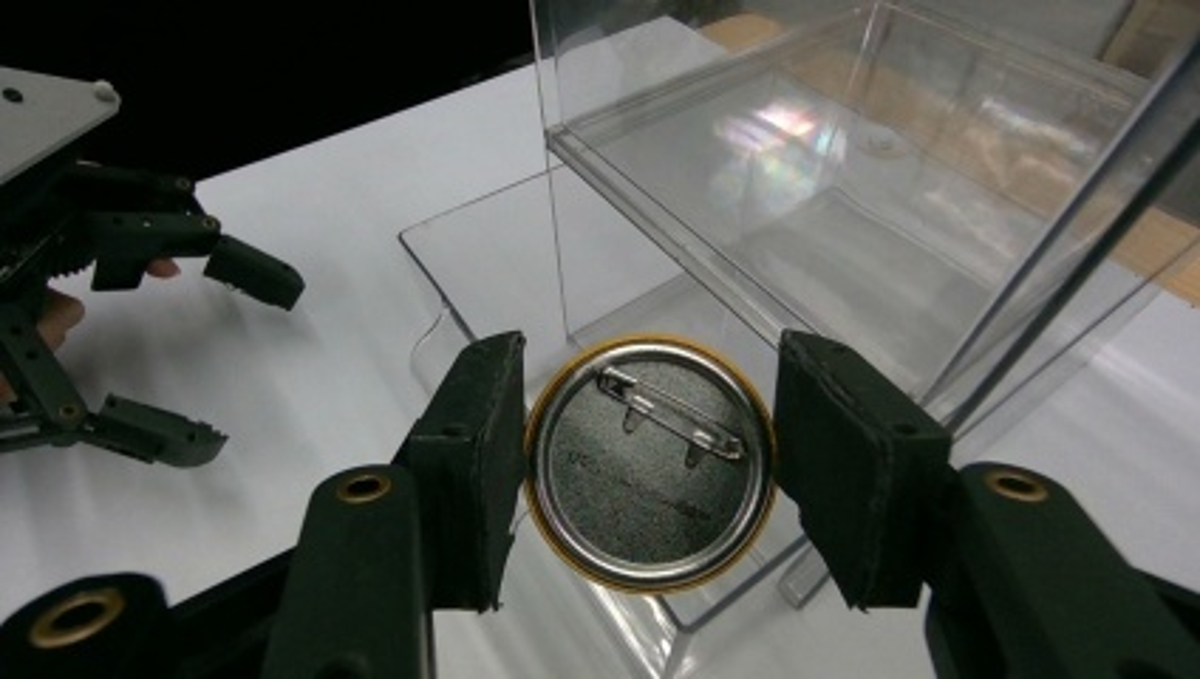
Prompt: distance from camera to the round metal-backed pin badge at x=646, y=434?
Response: 9.4 centimetres.

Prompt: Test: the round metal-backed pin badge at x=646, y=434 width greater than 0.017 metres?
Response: Yes.

